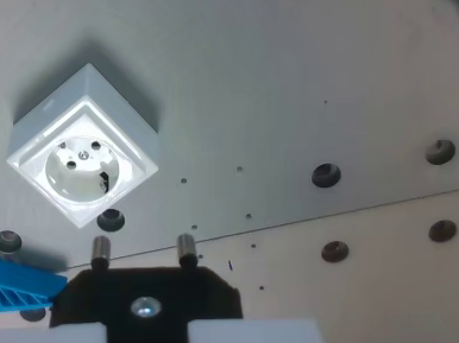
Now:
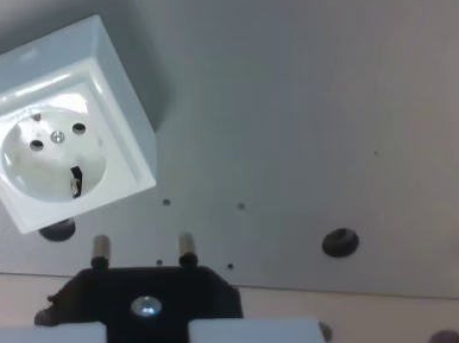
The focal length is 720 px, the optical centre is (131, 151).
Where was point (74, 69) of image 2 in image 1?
[76, 106]
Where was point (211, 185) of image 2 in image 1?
[211, 159]
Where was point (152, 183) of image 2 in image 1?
[155, 170]
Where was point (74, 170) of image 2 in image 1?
[102, 174]
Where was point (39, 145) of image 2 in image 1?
[73, 164]
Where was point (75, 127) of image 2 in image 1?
[93, 145]
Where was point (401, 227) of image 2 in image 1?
[368, 150]
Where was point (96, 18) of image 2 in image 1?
[88, 65]
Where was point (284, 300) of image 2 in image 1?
[300, 231]
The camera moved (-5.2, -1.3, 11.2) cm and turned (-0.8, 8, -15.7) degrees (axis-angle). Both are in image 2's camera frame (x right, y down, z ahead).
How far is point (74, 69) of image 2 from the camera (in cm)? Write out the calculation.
Same point in image 1: (76, 106)
Lens distortion: small
Without the rotation = (76, 106) rotated by (0.8, -8, 15.7) degrees = (-10, 68)
Disparity in x = -10 − 74 = -84 px
Pixels from centre = -10 − 131 = -141 px
Depth = (focal length × move right − pixels from centre × move ahead) ÷ disparity = (720 × (-5.2) − (-141) × 11.2) ÷ (-84) = (-3744 − (-1579.2)) ÷ (-84) = -2164.8 ÷ (-84) = 25.8 cm
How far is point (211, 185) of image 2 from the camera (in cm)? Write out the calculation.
Same point in image 1: (211, 159)
Lens distortion: small
Without the rotation = (211, 159) rotated by (0.8, -8, 15.7) degrees = (108, 157)
Disparity in x = 108 − 211 = -103 px
Pixels from centre = 108 − 131 = -23 px
Depth = (focal length × move right − pixels from centre × move ahead) ÷ disparity = (720 × (-5.2) − (-23) × 11.2) ÷ (-103) = (-3744 − (-257.6)) ÷ (-103) = -3486.4 ÷ (-103) = 33.8 cm
